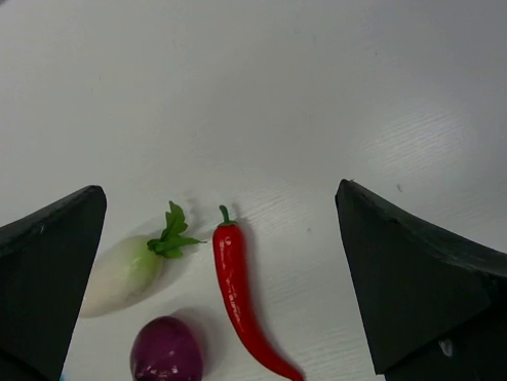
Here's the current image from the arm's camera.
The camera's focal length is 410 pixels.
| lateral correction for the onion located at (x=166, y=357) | Left. |
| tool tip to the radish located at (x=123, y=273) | 28.6 cm. |
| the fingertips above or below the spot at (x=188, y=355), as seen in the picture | Above. |
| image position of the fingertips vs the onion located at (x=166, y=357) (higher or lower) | Higher. |
